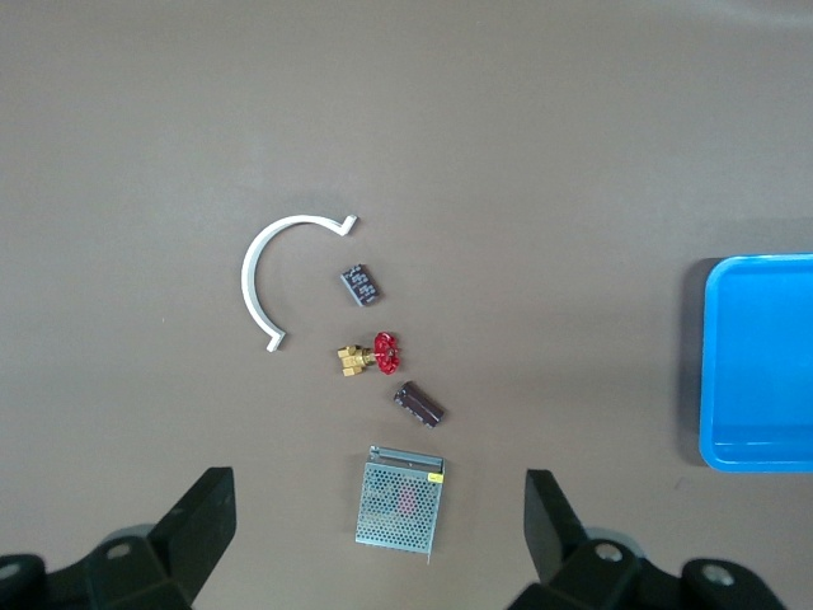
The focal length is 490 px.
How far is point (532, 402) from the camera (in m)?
0.633
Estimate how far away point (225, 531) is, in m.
0.143
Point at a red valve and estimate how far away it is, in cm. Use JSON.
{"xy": [385, 348], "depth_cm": 59.8}
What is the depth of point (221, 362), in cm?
65.1
